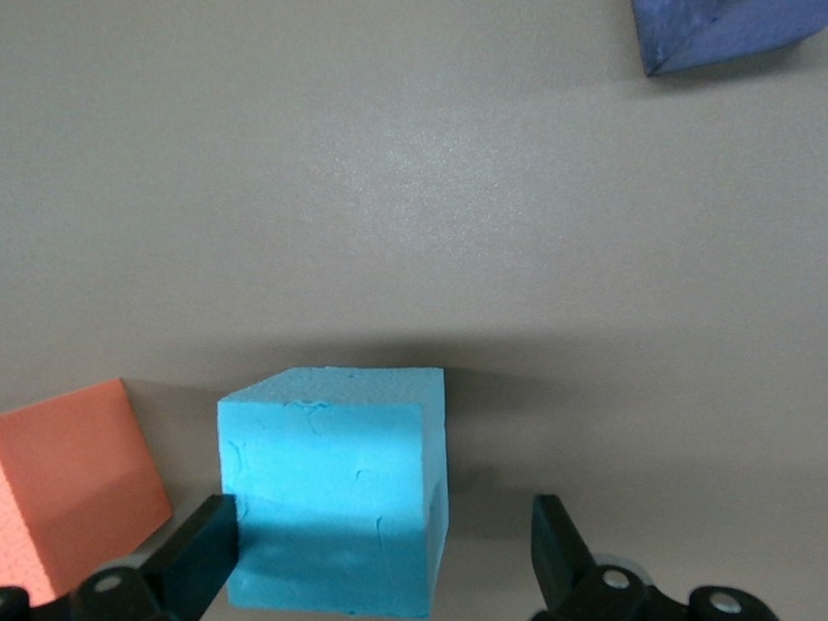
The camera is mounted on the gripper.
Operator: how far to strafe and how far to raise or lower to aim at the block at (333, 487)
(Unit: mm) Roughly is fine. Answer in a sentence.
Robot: The alignment correction needed for the block at (333, 487) in the gripper's frame is 12 mm left and 20 mm up.
